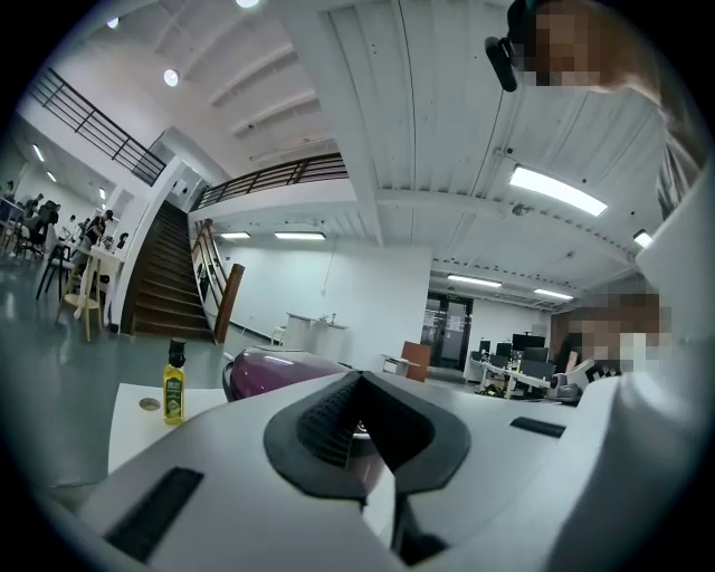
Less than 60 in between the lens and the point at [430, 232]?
no

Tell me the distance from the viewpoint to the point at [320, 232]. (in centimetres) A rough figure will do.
296 cm

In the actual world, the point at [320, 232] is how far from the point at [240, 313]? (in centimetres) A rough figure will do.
294 cm

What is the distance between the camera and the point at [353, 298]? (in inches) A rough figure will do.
125 in

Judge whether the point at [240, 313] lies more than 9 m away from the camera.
no

